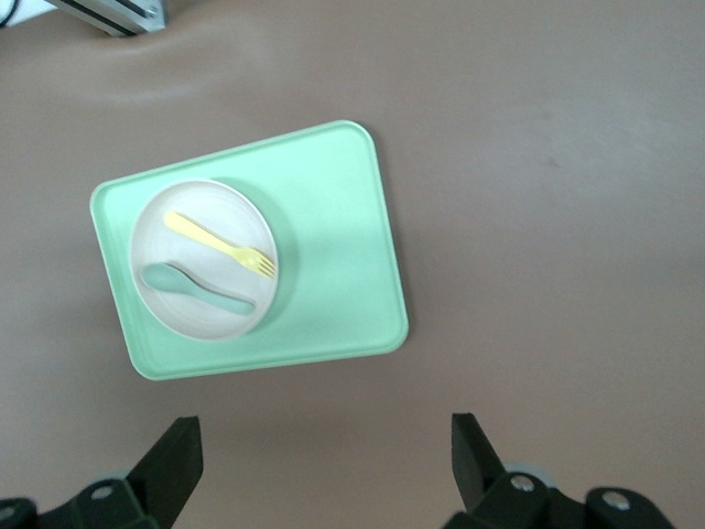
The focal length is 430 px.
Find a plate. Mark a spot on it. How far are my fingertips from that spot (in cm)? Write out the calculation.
Where the fingertips would meet: at (327, 421), depth: about 16.4 cm
Plate: at (182, 314), depth: about 53.7 cm
Forward = object depth - fingertip depth = 53.7 - 16.4 = 37.3 cm
Right of the fingertips: about -20.8 cm
Down from the fingertips: about 0.1 cm
Total distance = sqrt(forward^2 + right^2 + down^2) = sqrt(37.3^2 + (-20.8)^2 + 0.1^2) = 42.7 cm
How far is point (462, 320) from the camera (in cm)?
47.9
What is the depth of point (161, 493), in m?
0.118
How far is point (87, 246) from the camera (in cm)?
56.9
